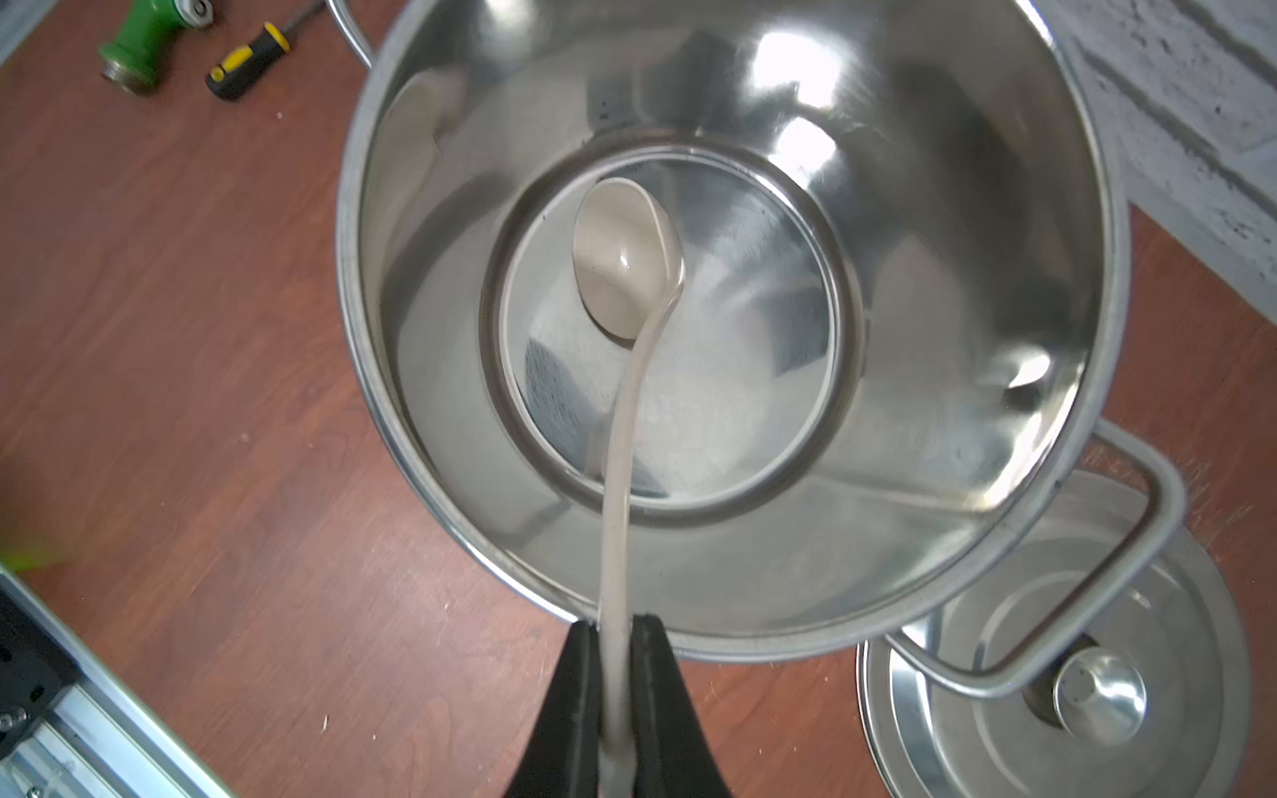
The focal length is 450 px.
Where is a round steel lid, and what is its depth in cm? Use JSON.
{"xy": [1128, 721], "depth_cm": 27.4}
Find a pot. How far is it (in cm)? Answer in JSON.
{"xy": [871, 153], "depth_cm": 23.4}
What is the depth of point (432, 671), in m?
0.302
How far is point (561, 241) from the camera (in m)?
0.309
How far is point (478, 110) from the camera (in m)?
0.207
